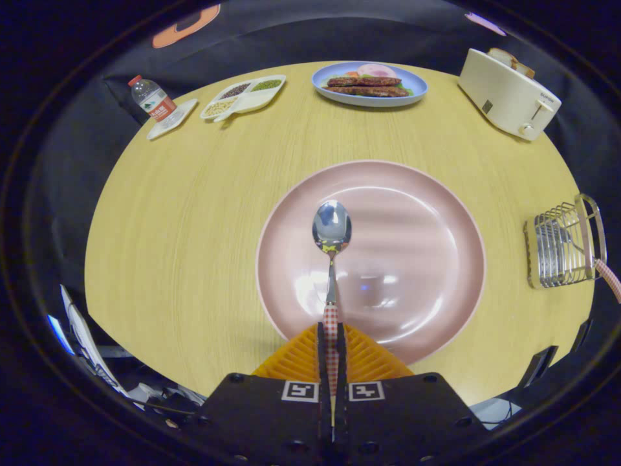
<question>Depth estimate for point (443, 255), please. [centimeters]</question>
<answer>17 cm</answer>
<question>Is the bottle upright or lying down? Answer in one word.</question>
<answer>Upright</answer>
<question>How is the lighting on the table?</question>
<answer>Bright, with glare on the plate</answer>
<question>Give the depth of the divided white dish @ (244, 97) relative to the camera. [centimeters]</question>
<answer>30 cm</answer>
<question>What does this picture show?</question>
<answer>A gripper holds a spoon over a pink plate on a light wooden table, with a toaster, a bottle, dishes of food and a wire basket around it.</answer>
